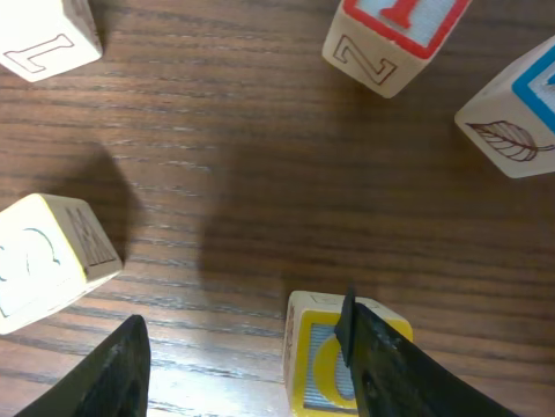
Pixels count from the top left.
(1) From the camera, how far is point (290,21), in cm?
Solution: Roughly 13.5 cm.
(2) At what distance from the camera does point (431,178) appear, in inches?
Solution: About 5.3 in from the camera.
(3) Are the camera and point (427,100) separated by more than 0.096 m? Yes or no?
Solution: yes
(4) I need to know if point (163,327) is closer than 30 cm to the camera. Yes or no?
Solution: yes
